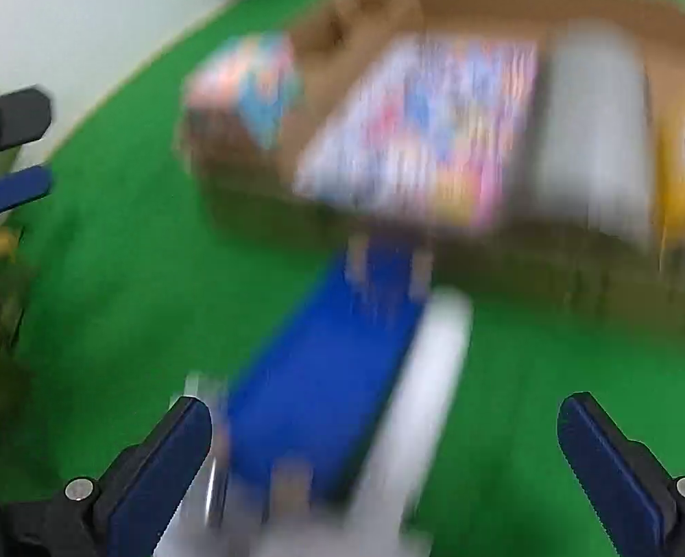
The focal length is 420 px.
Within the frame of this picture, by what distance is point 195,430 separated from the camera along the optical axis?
9.7 centimetres

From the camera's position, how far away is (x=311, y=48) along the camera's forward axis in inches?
11.64

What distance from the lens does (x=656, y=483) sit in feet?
0.187

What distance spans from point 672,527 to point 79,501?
10.8cm

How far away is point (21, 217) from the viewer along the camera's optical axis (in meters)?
0.465

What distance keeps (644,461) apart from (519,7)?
0.387m

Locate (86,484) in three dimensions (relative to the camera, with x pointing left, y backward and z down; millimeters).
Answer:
(52, -65, 41)

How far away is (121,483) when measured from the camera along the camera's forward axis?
0.220 feet

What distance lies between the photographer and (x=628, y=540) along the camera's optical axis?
2.23 inches

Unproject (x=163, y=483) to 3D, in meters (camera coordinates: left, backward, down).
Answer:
(0.040, -0.079, 0.045)

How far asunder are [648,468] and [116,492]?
10.4 cm

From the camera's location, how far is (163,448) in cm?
8.2

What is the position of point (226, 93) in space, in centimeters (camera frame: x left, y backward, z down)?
(6.5, -20.8, -9.9)

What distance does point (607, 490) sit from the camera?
0.069 meters

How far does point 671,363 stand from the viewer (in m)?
0.147

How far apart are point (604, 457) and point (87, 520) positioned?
0.341 ft
